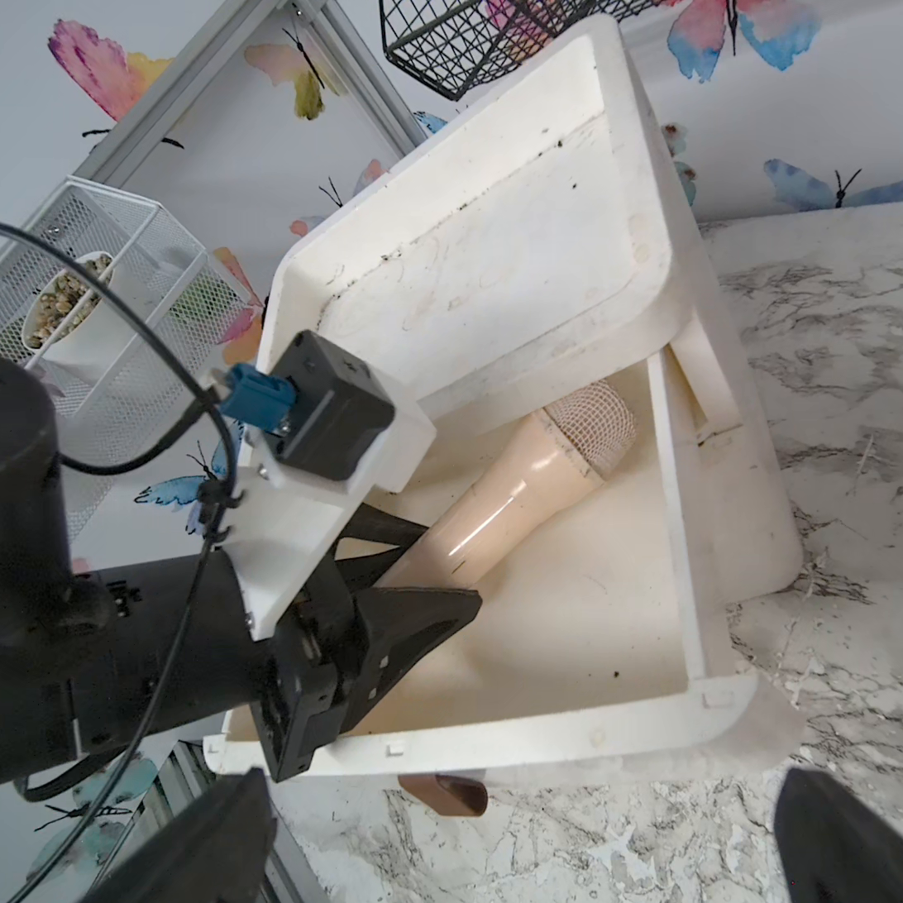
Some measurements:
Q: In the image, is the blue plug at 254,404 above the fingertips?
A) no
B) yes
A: B)
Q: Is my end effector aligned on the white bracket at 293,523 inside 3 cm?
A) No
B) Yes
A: A)
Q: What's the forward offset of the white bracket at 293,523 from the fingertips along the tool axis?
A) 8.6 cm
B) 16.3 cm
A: A)
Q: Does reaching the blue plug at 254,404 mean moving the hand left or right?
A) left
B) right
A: A)
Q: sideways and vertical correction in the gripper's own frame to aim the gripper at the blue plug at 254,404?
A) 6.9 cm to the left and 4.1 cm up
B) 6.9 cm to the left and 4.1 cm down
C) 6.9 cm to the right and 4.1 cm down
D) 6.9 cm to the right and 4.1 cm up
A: A)
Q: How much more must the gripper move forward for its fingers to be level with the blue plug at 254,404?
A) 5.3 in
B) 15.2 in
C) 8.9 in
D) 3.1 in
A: D)
